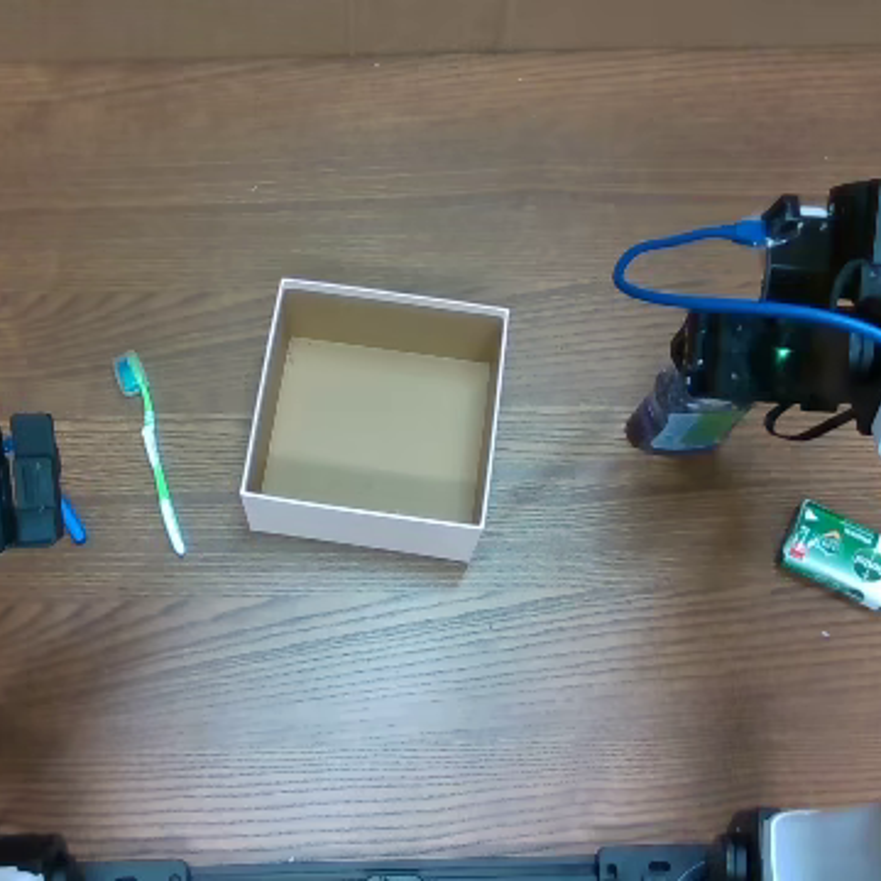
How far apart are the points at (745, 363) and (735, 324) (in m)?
0.027
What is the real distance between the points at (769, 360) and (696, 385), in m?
0.060
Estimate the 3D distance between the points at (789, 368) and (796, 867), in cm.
29.6
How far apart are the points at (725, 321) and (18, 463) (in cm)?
45.8
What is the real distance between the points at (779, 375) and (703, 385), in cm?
6.4
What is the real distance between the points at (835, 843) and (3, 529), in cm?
46.4
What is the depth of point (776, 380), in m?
0.714
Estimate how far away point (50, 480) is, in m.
0.561
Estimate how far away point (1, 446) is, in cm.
54.6
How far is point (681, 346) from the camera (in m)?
0.815
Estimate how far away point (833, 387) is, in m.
0.658
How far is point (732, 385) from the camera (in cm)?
73.8
